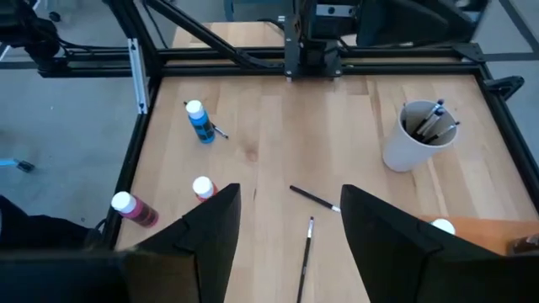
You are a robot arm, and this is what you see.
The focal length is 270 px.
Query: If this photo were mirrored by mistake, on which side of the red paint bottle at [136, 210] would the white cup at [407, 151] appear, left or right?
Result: left
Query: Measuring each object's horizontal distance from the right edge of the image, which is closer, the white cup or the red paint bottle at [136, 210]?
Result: the white cup
